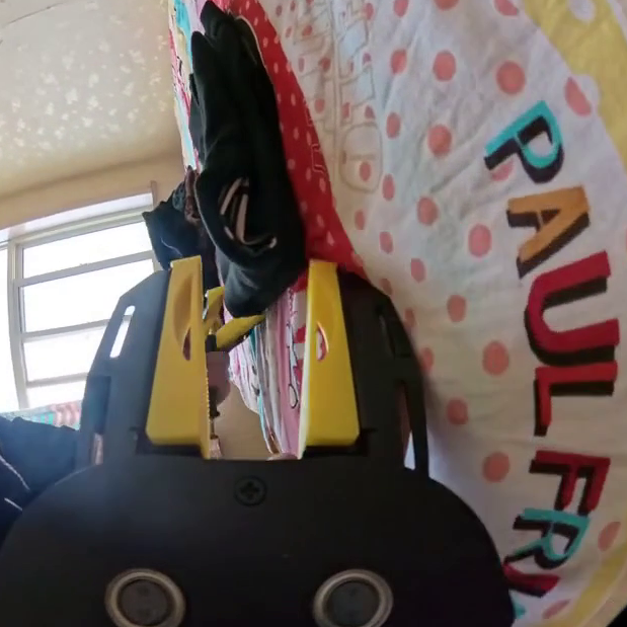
### Compare pixel x=36, y=145 with pixel x=150, y=351: which one is closer to the camera?
A. pixel x=36, y=145 B. pixel x=150, y=351
B

### I wonder if pixel x=52, y=410 is further away from the camera than pixel x=443, y=206.
A. Yes B. No
A

### how far behind pixel x=441, y=392, depth-wise, is pixel x=12, y=208?
A. 43.6 centimeters B. 94.6 centimeters
B

### the depth at pixel x=59, y=237?
A. 573.2 centimeters B. 1194.9 centimeters C. 131.9 centimeters D. 274.9 centimeters
C

